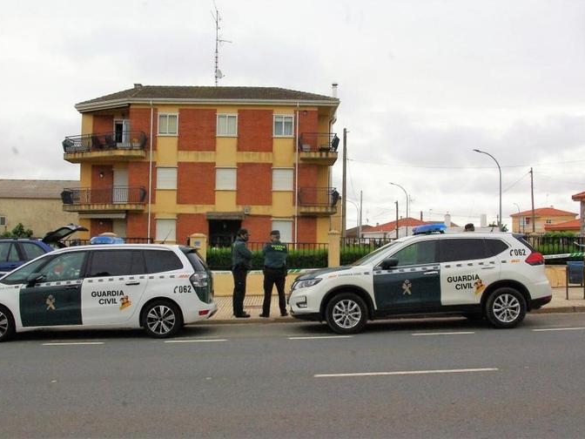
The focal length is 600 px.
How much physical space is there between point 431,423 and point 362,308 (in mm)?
5111

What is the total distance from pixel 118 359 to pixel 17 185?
201 feet

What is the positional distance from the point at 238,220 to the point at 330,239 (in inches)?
669

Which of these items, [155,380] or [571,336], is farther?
[571,336]

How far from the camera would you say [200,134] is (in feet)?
112

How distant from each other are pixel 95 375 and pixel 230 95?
2938 centimetres

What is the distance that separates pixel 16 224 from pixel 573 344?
58162 millimetres

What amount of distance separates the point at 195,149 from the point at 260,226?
19.1 ft

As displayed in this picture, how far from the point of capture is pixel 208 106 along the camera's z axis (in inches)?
1347

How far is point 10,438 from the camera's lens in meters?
4.91

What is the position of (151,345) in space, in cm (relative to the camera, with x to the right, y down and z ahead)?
(-226, 201, 951)

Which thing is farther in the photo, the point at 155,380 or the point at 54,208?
the point at 54,208

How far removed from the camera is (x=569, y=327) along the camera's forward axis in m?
10.7

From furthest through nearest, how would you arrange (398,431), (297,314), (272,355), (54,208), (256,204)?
1. (54,208)
2. (256,204)
3. (297,314)
4. (272,355)
5. (398,431)

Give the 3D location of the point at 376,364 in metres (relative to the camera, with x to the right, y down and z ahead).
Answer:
(1.07, 1.84, 7.62)

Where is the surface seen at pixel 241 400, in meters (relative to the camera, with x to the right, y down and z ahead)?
(-0.51, 1.81, 5.98)

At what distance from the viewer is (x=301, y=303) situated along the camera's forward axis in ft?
34.3

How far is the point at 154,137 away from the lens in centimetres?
3430

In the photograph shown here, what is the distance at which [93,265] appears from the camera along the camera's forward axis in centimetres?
1037

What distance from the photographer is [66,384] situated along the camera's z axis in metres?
6.75

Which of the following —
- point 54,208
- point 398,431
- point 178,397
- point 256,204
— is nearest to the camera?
point 398,431

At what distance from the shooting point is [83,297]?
33.4ft

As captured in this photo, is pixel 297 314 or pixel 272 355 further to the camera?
pixel 297 314
